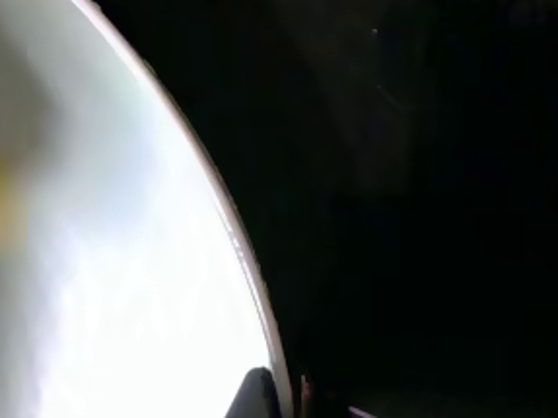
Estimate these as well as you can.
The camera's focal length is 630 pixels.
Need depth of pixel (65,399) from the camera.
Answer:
roughly 12.1 cm
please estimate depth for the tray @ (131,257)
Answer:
roughly 11.4 cm
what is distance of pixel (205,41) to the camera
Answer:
roughly 10.0 cm
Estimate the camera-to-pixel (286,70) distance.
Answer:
roughly 9.8 cm
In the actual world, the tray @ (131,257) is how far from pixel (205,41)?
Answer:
roughly 4.1 cm
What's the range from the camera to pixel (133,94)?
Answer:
roughly 10.8 cm
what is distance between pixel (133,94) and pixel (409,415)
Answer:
roughly 7.1 cm
